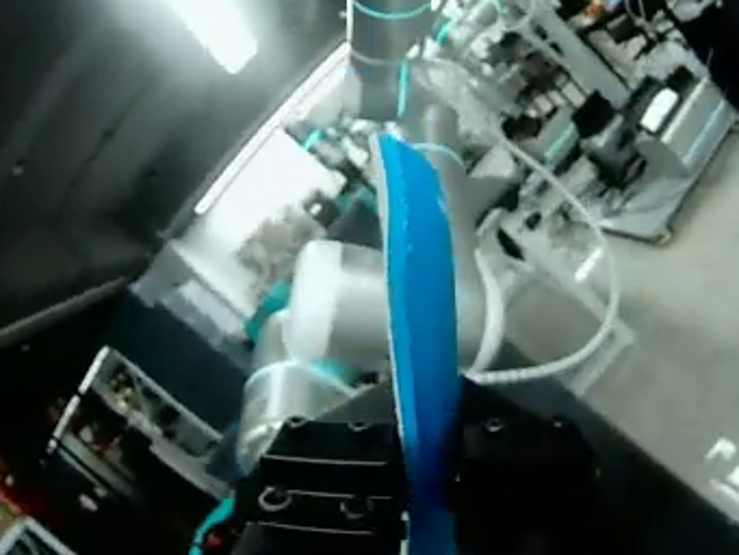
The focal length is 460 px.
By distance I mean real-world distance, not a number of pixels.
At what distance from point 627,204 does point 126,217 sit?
6726 mm

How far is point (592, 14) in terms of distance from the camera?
1889 millimetres

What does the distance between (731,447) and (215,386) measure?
6.298 feet

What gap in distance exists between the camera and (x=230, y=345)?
78.30 inches

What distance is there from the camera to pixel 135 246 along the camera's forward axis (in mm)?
6374

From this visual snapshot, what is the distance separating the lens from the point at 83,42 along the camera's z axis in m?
2.348

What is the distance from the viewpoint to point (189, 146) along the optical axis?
6099mm

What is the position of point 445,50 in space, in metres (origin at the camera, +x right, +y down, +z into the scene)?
(0.276, -0.868, 1.590)

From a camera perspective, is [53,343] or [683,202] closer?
[683,202]

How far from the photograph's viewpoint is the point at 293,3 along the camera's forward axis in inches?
190.19

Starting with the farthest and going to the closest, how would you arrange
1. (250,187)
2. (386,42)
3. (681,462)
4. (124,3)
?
(250,187), (124,3), (681,462), (386,42)

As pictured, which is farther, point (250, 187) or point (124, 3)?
point (250, 187)

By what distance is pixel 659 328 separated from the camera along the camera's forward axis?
1.284 m

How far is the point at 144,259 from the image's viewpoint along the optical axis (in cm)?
659.1

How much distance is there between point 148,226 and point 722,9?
7.156 metres

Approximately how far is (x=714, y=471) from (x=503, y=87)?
11.904 ft

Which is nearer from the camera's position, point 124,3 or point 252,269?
point 124,3

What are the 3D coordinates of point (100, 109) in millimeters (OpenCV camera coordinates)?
(-2700, -1516, 3715)

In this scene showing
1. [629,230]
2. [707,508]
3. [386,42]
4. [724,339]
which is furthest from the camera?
[629,230]

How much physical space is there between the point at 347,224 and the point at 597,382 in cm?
142.8

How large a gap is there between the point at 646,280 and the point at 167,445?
4.335 meters

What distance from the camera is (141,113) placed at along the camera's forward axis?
4.493 m

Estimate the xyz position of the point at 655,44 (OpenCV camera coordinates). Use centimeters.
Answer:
(182.7, -148.5, 225.4)
